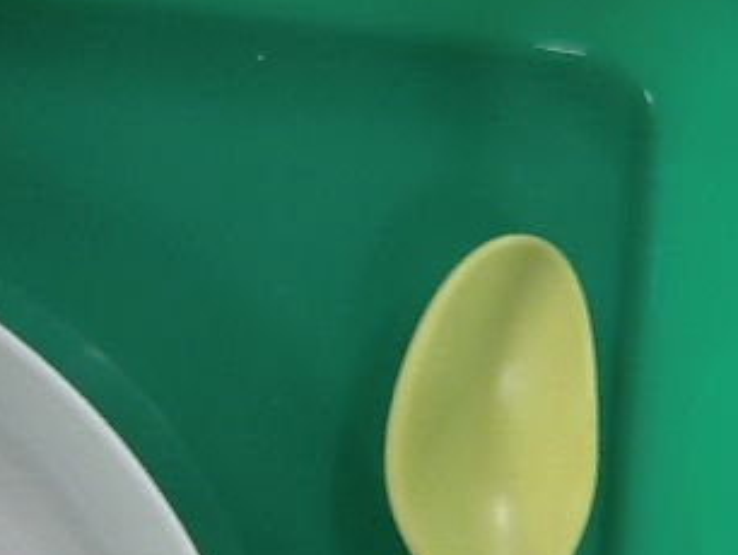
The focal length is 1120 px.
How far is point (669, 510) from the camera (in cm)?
16.0
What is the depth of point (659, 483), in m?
0.162
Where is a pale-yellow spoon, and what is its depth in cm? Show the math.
Pixel: (490, 435)
Edges: (408, 547), (575, 547)
Apparent span = 575 − 408 = 167 px
True span ≈ 2.3 cm
Depth = focal length × true span / apparent span = 1120 × 2.3 / 167 = 15.4 cm
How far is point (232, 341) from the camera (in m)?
0.163
